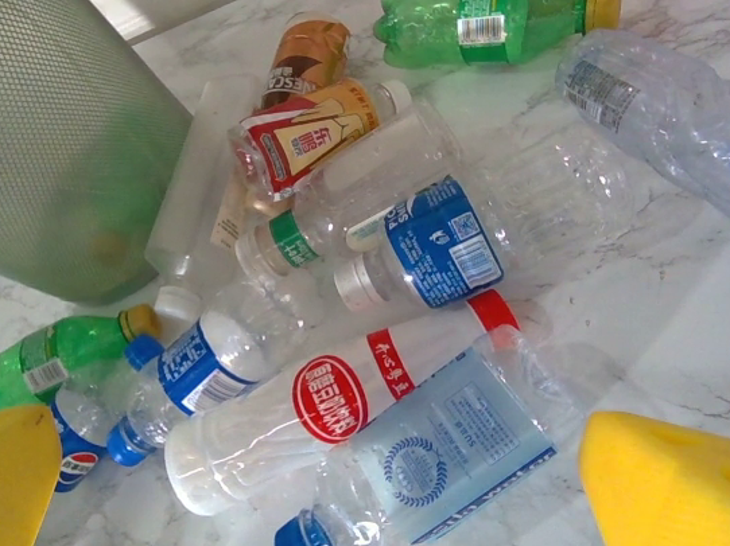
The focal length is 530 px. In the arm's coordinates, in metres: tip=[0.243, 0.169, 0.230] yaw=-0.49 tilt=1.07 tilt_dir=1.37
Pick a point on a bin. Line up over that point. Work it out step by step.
Bin: pixel (34, 108)
Spot straight below the gripper: (531, 522)
Gap right in the image ≈ -0.217 m
Gap up in the image ≈ 0.218 m
Image right, in the arm's axes = (cos(yaw), sin(yaw)) = (cos(-0.49), sin(-0.49)) = (0.882, -0.471)
Image up, in the arm's axes = (-sin(yaw), cos(yaw)) = (0.471, 0.882)
Move = gap right × image right + gap up × image up = -0.217 × (0.882, -0.471) + 0.218 × (0.471, 0.882) = (-0.089, 0.294) m
Goal = tip + move = (0.243, 0.169) + (-0.089, 0.294) = (0.154, 0.463) m
Distance to move = √((-0.089)² + 0.294²) = 0.307 m
Lined up before the move (within 0.02 m)? 0.307 ≥ 0.02, so no
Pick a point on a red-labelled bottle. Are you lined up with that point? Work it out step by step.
Red-labelled bottle: pixel (330, 404)
Spot straight below the gripper: (531, 522)
Gap right in the image ≈ -0.079 m
Gap up in the image ≈ 0.053 m
Image right, in the arm's axes = (cos(yaw), sin(yaw)) = (cos(-0.49), sin(-0.49)) = (0.882, -0.471)
Image up, in the arm's axes = (-sin(yaw), cos(yaw)) = (0.471, 0.882)
Move = gap right × image right + gap up × image up = -0.079 × (0.882, -0.471) + 0.053 × (0.471, 0.882) = (-0.045, 0.084) m
Goal = tip + move = (0.243, 0.169) + (-0.045, 0.084) = (0.198, 0.253) m
Distance to move = √((-0.045)² + 0.084²) = 0.095 m
Lined up (within 0.02 m)? 0.095 ≥ 0.02, so no
